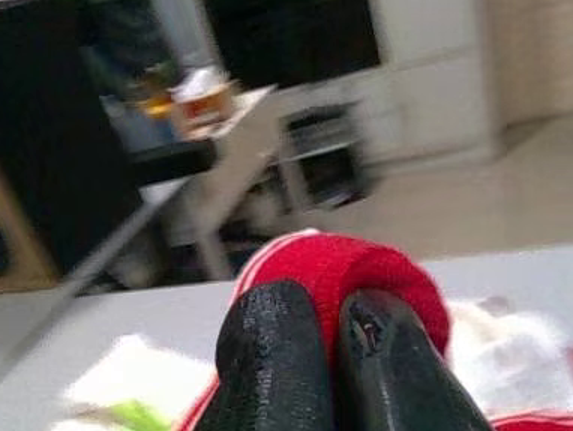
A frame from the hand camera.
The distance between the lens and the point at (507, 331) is three hundred seventy-nine millimetres.
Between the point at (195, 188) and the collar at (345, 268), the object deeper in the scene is the point at (195, 188).
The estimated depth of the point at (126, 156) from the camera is nine hundred forty-three millimetres.
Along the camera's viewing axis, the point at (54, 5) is eight hundred sixty-nine millimetres out.
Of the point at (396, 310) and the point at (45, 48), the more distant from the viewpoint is the point at (45, 48).
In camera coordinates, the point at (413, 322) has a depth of seventy-seven millimetres.
